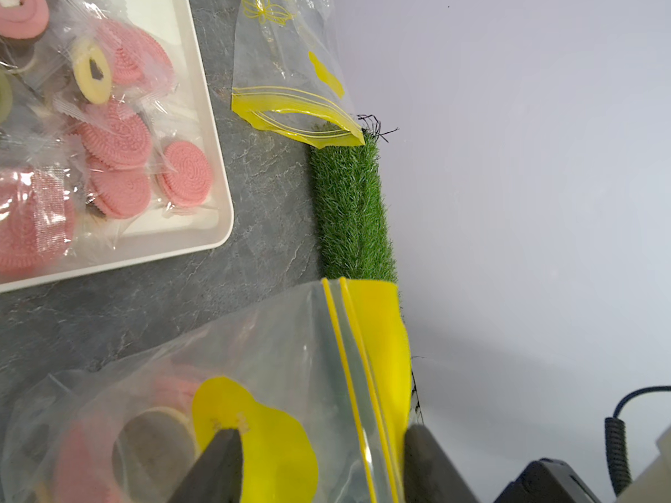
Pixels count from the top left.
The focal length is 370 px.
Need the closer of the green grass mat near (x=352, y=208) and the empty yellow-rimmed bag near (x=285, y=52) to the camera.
the empty yellow-rimmed bag
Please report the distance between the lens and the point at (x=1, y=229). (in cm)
15.3cm
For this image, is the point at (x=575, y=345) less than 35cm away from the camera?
no
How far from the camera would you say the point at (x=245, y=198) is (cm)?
35.0cm
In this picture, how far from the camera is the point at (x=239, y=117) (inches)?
14.3in
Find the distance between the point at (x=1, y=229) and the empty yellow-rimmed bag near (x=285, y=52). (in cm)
29.6cm
